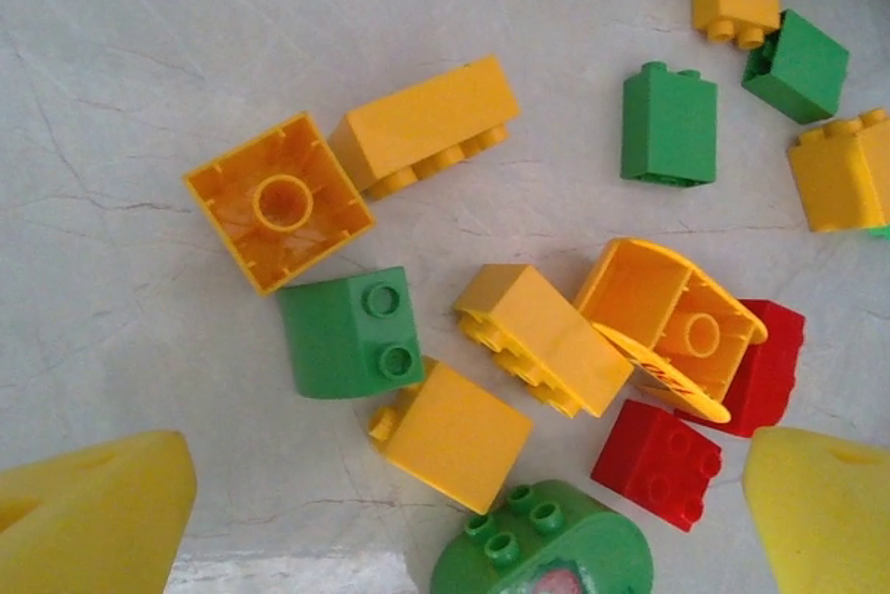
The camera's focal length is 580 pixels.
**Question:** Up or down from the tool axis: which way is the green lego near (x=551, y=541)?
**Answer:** down

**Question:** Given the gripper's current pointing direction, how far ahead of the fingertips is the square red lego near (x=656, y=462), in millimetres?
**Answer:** 70 mm

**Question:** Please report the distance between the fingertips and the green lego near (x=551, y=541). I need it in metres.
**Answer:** 0.088 m

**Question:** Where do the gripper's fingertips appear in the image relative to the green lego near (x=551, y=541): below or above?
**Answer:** above

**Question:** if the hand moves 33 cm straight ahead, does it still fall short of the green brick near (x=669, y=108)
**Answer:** no

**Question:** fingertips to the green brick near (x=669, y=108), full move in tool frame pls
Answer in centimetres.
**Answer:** right 7.4 cm, up 2.5 cm, forward 13.9 cm

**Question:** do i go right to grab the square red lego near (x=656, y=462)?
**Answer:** yes

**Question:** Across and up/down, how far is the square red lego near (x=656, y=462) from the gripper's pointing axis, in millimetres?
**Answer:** right 63 mm, down 76 mm

